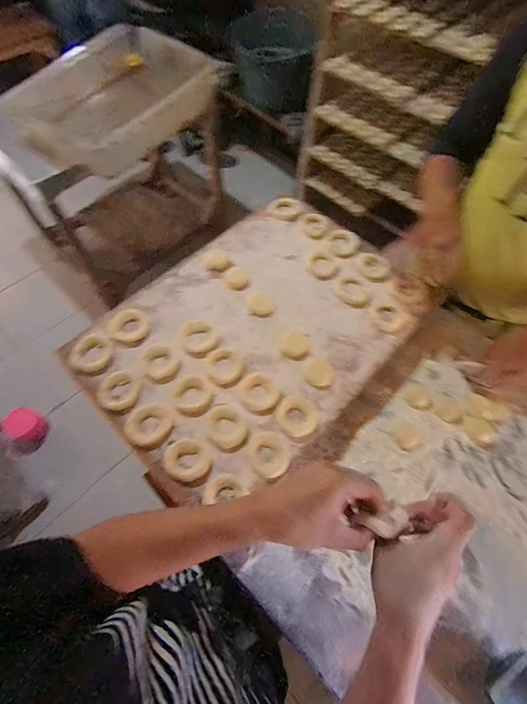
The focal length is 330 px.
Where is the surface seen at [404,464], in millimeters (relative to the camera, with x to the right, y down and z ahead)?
(238, 190, 556)

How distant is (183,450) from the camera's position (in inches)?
19.72

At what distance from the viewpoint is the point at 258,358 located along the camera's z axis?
0.582 metres

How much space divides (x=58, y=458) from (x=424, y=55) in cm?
225.8

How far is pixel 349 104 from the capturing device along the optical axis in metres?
1.546

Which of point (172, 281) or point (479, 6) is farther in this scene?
point (479, 6)

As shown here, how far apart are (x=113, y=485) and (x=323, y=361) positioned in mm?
1255

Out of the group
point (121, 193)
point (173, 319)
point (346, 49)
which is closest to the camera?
point (173, 319)

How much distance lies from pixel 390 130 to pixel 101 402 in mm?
1713

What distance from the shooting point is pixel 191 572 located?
506mm

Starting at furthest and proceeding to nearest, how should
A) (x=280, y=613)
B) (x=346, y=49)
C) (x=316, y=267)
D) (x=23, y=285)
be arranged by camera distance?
(x=23, y=285)
(x=346, y=49)
(x=316, y=267)
(x=280, y=613)

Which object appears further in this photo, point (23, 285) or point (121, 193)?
point (23, 285)

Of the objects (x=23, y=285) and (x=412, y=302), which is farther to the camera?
(x=23, y=285)

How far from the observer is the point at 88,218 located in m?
1.800

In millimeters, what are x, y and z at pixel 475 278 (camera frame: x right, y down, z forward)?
(425, -147, 656)

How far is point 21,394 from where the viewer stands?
68.90 inches

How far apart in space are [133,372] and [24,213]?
6.298ft

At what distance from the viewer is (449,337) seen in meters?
0.704

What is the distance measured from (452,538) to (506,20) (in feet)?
5.444

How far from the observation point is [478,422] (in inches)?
22.99

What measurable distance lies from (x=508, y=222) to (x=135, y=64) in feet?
5.431

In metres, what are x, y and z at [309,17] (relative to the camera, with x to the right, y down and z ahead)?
(0.233, -1.690, 1.658)

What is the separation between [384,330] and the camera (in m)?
0.611
